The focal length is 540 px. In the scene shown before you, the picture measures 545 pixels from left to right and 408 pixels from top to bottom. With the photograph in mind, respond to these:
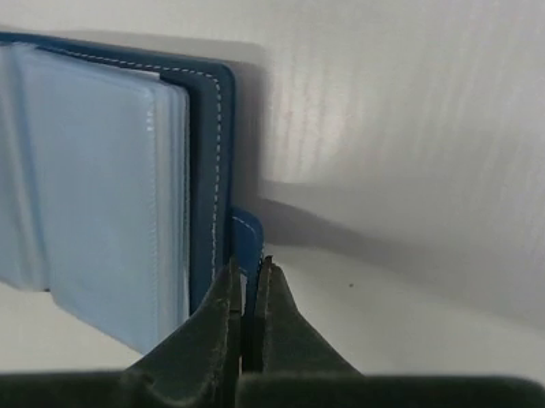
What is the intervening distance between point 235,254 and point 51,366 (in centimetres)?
13.0

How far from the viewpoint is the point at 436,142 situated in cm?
14.1

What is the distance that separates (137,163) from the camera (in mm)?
156

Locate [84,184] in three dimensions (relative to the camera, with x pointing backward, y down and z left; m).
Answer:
(-0.172, -0.006, 0.060)

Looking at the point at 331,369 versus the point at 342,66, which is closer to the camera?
the point at 331,369

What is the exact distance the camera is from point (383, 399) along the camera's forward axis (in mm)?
33

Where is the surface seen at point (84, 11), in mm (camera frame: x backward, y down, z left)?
(-163, -58, 57)

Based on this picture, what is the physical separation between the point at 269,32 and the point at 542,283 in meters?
0.101

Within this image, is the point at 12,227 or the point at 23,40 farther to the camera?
the point at 12,227

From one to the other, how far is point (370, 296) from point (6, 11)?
14.8cm

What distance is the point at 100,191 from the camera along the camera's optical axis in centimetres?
16.9

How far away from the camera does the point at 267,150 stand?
159mm

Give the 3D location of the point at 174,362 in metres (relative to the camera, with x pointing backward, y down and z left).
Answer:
(-0.083, 0.025, 0.015)

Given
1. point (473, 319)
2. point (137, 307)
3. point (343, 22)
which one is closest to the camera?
point (343, 22)

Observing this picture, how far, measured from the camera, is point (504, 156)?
136 millimetres

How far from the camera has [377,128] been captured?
0.474ft

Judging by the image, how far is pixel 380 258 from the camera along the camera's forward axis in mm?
160

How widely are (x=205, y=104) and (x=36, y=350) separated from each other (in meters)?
0.161

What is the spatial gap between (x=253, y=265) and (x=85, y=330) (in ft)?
0.334

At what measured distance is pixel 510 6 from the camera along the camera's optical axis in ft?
0.401

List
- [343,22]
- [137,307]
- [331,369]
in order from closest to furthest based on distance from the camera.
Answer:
[331,369] < [343,22] < [137,307]

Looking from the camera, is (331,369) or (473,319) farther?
(473,319)

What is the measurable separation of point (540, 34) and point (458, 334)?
88mm
